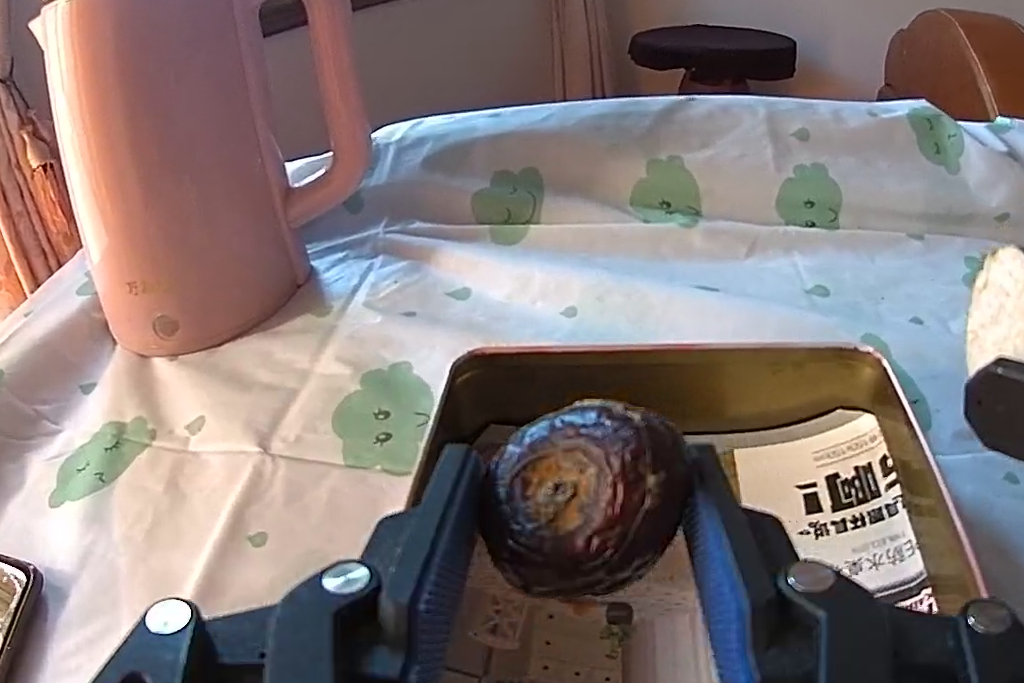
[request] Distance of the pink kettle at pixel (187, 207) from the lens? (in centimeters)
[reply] Around 26.6 cm
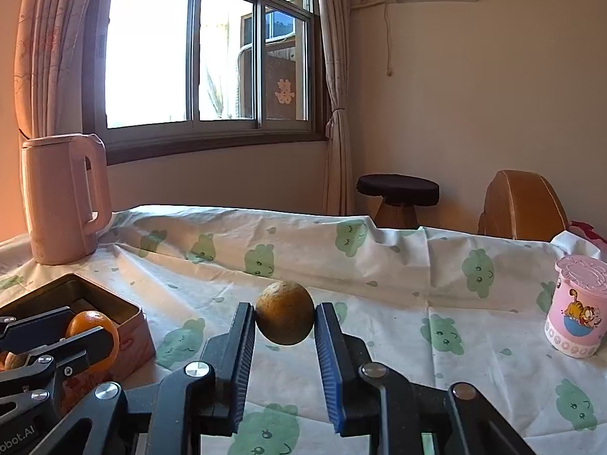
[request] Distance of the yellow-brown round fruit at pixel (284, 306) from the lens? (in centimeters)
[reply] Around 11.5 cm
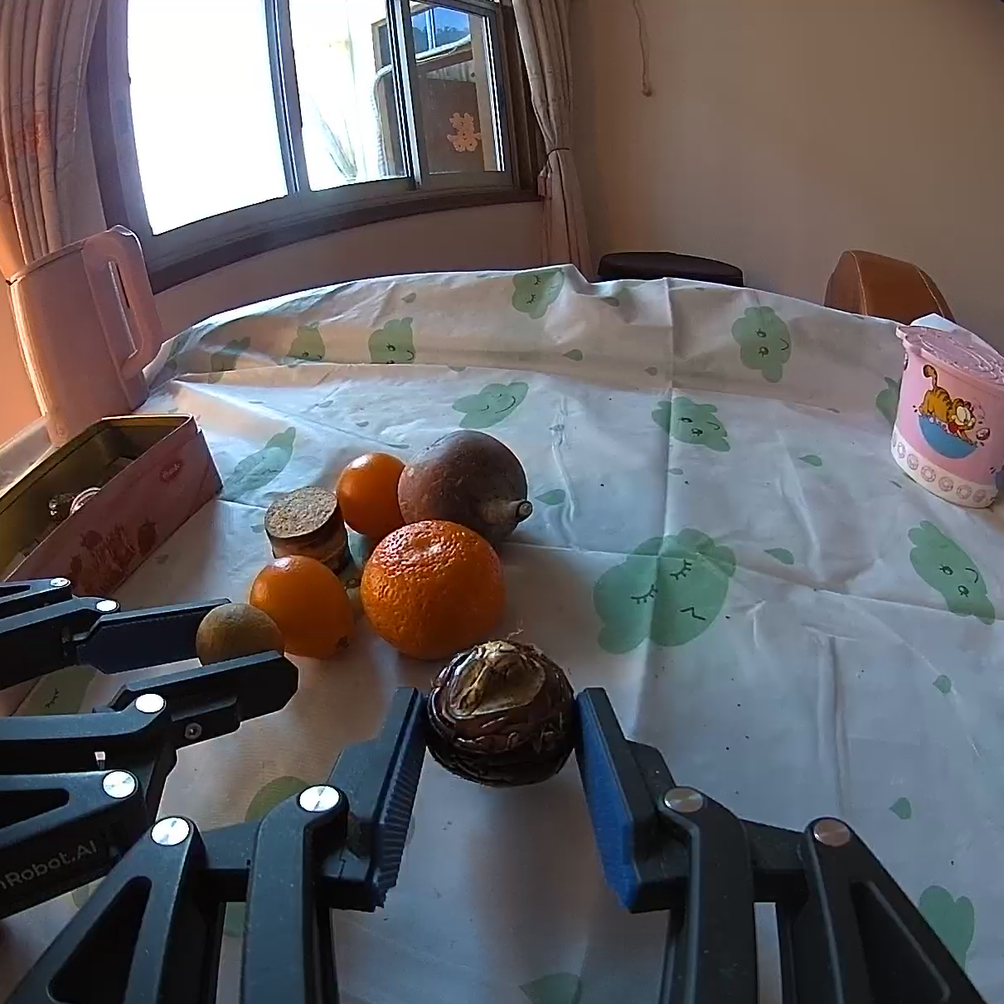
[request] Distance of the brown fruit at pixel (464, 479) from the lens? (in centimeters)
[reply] Around 17.8 cm
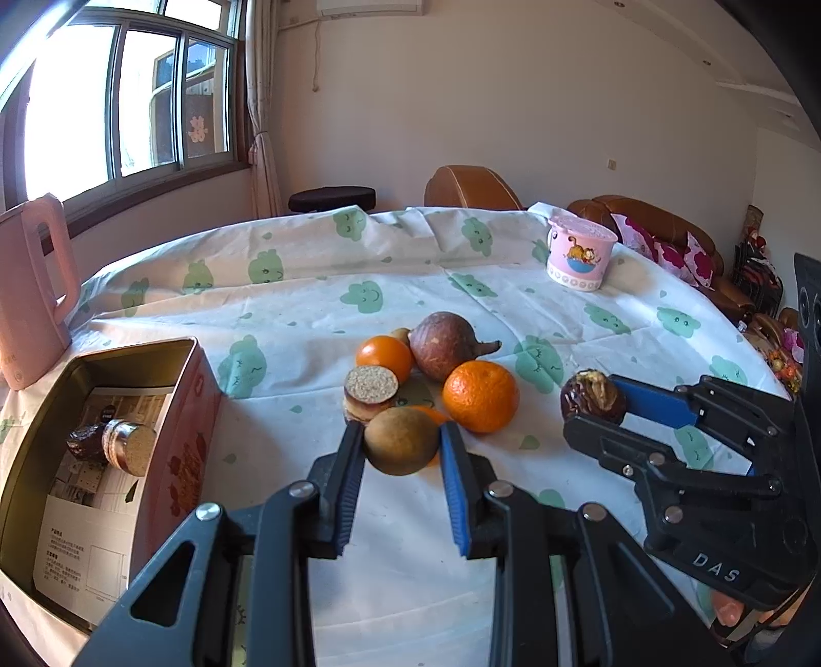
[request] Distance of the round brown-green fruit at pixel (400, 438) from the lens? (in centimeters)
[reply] Around 10.5 cm
